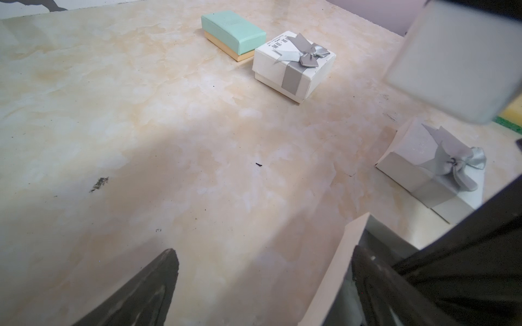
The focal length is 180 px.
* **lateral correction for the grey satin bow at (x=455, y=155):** Right: 18 centimetres
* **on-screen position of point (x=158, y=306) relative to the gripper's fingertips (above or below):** Below
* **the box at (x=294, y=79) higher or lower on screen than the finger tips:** Higher
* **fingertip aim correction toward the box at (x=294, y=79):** Right: 3 centimetres, up: 7 centimetres
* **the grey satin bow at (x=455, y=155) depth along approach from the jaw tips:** 9 centimetres
